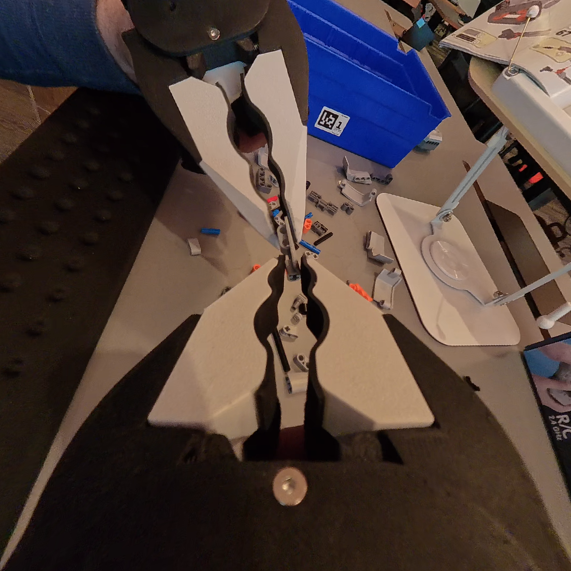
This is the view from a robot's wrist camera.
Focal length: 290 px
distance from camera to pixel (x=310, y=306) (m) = 0.105
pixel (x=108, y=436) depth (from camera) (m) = 0.061
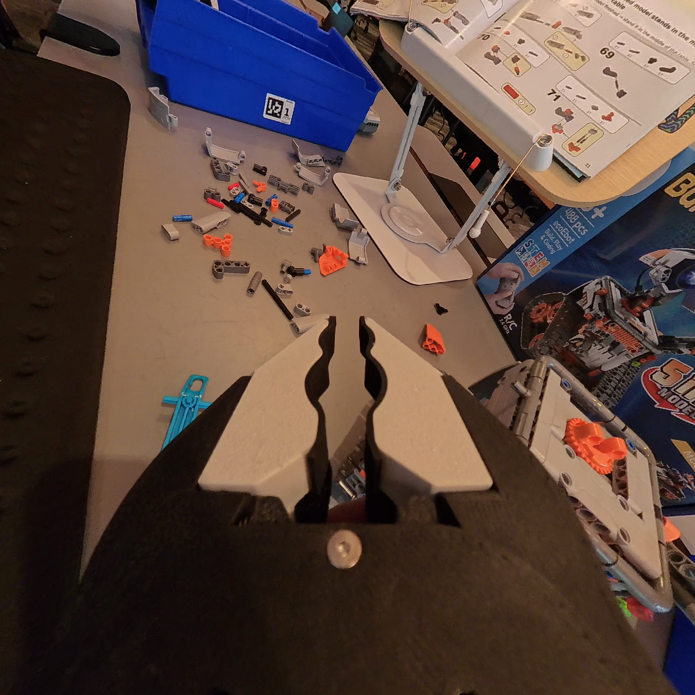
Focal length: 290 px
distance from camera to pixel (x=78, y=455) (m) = 0.145
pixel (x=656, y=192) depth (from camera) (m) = 0.274
